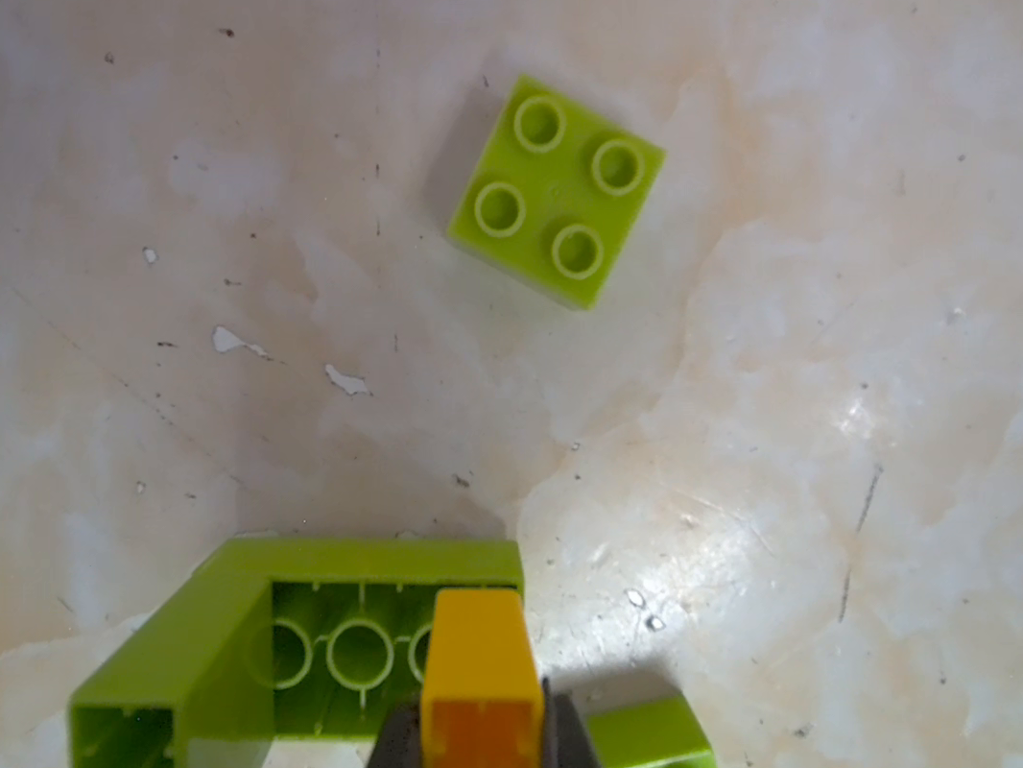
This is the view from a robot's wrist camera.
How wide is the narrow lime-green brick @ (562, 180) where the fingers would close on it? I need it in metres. Just about 0.031 metres.
